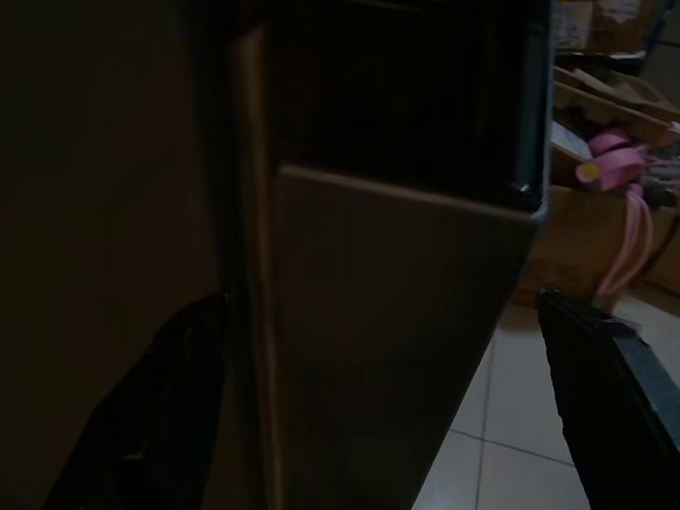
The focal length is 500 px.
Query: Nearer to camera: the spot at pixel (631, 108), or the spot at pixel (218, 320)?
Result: the spot at pixel (218, 320)
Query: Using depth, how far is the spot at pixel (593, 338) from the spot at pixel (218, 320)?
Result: 2.7 inches
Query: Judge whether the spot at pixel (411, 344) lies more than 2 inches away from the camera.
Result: yes
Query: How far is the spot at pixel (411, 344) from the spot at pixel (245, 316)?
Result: 1.8 inches
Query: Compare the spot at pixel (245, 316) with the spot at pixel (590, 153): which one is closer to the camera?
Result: the spot at pixel (245, 316)
